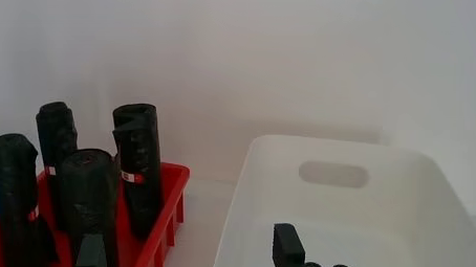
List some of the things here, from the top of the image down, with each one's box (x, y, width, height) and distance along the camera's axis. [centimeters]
- black plastic bag roll: [36, 102, 42, 129], 45.2 cm
- black plastic bag roll: [113, 104, 50, 136], 43.2 cm

